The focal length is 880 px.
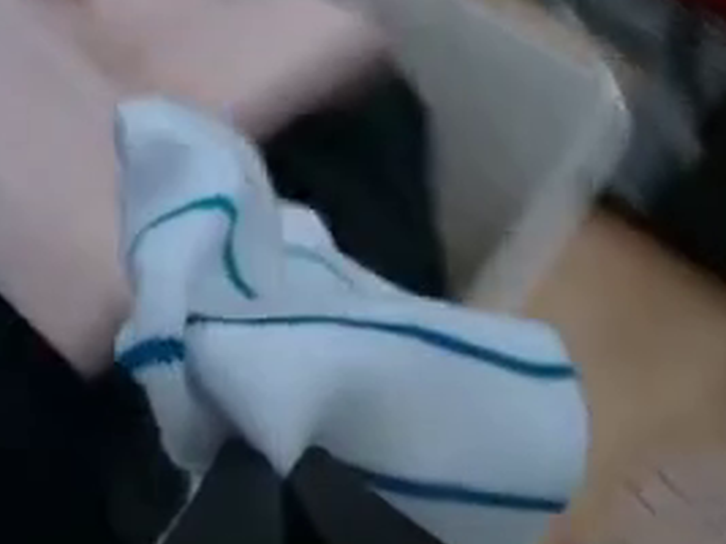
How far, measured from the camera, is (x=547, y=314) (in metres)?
0.58

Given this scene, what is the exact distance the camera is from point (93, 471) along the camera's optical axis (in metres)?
0.27

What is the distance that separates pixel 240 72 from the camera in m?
0.30

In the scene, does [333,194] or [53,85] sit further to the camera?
[333,194]

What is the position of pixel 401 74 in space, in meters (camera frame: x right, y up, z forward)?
(0.014, 0.080, 0.376)

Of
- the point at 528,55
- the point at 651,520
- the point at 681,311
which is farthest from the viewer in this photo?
the point at 681,311

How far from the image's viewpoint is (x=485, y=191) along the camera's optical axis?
0.42 meters

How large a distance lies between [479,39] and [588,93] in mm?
50

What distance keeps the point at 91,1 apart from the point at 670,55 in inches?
21.17

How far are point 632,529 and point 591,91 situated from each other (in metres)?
0.24

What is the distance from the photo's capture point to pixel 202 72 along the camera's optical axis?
11.79 inches

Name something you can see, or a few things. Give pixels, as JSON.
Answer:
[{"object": "white sock", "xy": [270, 422]}]

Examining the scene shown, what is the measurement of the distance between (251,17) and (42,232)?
0.12 meters

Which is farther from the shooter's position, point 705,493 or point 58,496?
point 705,493

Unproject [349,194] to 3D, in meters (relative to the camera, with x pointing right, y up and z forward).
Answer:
(-0.006, 0.028, 0.330)

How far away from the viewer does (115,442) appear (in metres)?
0.28

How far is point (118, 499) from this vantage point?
271 millimetres

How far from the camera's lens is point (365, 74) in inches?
13.83
